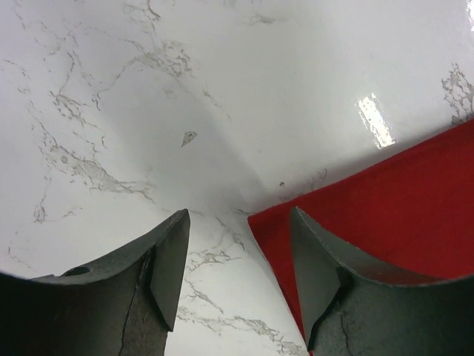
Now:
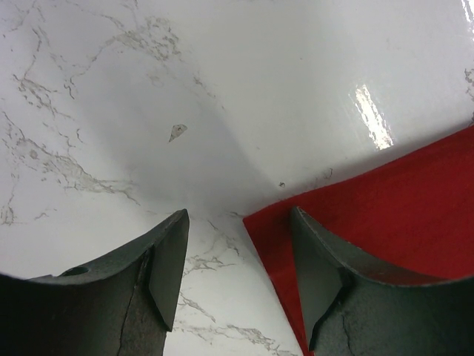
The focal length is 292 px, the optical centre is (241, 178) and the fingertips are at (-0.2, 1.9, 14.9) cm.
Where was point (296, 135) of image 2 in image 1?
[293, 139]
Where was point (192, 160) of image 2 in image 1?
[202, 163]
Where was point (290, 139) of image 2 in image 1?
[288, 142]
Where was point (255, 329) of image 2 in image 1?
[260, 321]
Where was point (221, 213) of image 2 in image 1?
[228, 211]
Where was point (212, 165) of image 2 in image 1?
[219, 167]
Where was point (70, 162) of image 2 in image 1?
[95, 166]
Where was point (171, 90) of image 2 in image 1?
[183, 101]
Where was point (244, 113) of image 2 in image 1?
[247, 121]
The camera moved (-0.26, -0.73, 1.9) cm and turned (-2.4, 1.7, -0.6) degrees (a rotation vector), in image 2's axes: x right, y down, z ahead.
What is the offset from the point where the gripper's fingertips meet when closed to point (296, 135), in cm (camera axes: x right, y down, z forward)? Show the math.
Match in image 1: (293, 139)
Lens distortion: small
With the camera's turn undone = (293, 139) rotated by (2.4, -1.7, 0.6) degrees = (285, 127)
Parallax in x = 285 - 296 = -11 px
Pixels from centre = 285 - 241 = 44 px
Depth = (focal length * move right - pixels from centre * move ahead) / parallax = (292 * (-0.26) - 44 * 1.9) / (-11) = (-75.92 - 83.6) / (-11) = -159.52 / (-11) = 14.5 cm
Right of the camera = (x - centre x) * depth / focal length = (296 - 241) * 14.5 / 292 = 2.7 cm
Down from the camera = (y - centre y) * depth / focal length = (135 - 178) * 14.5 / 292 = -2.1 cm
From the fingertips = (right, down, depth) - fingertips = (2.7, -2.1, 14.5) - (-0.2, 1.9, 14.9) = (2.9, -4.0, -0.4) cm
Between the fingers? no
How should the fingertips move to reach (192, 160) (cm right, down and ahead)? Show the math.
Match in image 1: (202, 163)
Lens distortion: small
With the camera's turn undone = (202, 163) rotated by (2.4, -1.7, 0.6) degrees = (193, 150)
Parallax in y = 150 - 160 = -10 px
Pixels from centre = 150 - 178 = -28 px
Depth = (focal length * move down - pixels from centre * move ahead) / parallax = (292 * (-0.73) - (-28) * 1.9) / (-10) = (-213.16 - (-53.2)) / (-10) = -159.96 / (-10) = 16.0 cm
Right of the camera = (x - centre x) * depth / focal length = (192 - 241) * 16.0 / 292 = -2.7 cm
Down from the camera = (y - centre y) * depth / focal length = (160 - 178) * 16.0 / 292 = -1.0 cm
From the fingertips = (right, down, depth) - fingertips = (-2.7, -1.0, 16.0) - (-0.2, 1.9, 14.9) = (-2.5, -2.9, 1.1) cm
Between the fingers? no
